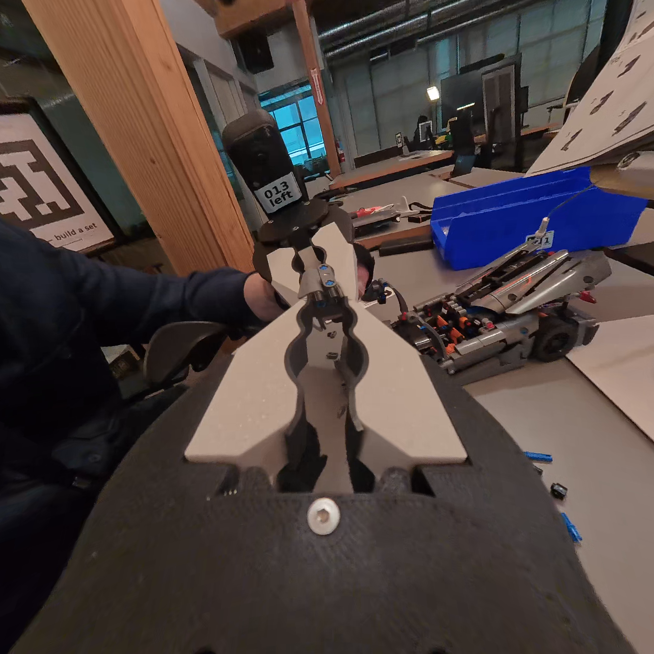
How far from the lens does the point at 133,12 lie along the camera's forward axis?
50.5cm

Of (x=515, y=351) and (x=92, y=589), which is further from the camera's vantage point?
(x=515, y=351)

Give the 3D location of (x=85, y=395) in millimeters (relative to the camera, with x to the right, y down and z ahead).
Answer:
(-312, 89, 354)

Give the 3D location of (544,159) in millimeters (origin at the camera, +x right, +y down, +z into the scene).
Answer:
(270, -208, 341)

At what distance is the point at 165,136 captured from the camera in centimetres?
57.3

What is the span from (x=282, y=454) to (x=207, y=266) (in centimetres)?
73.6

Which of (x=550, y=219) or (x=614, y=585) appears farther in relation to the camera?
(x=550, y=219)

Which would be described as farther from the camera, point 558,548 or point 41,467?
point 41,467

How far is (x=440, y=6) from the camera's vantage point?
441.9 cm

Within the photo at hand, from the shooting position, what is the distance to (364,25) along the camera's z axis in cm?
442.5

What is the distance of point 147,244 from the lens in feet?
9.259

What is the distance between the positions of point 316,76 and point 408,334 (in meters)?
5.292

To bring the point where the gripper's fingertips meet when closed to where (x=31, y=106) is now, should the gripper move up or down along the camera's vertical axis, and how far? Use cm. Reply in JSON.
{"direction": "up", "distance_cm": 44.3}

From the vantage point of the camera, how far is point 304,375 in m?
0.382

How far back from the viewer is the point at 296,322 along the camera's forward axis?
0.111 meters

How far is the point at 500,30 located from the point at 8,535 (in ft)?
26.573

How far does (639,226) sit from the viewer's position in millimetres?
486

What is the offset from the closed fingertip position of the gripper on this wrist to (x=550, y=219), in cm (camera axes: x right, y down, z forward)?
(36.3, -16.0, 29.3)

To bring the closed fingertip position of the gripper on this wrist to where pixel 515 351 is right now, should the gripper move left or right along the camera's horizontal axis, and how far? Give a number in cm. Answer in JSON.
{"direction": "right", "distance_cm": 19.4}

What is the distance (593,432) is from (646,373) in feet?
0.299

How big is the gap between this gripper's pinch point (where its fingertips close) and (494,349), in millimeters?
216

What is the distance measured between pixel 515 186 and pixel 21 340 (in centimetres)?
85.2

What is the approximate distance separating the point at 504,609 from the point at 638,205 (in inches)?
24.56

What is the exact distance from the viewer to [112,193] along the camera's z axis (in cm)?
295.9

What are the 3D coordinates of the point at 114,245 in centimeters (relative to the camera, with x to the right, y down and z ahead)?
(-54.9, -21.1, 70.8)

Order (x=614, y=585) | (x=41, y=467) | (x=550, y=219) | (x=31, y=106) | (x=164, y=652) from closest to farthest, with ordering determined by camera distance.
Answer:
(x=164, y=652), (x=614, y=585), (x=41, y=467), (x=550, y=219), (x=31, y=106)

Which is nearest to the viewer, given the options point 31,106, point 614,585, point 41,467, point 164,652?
point 164,652
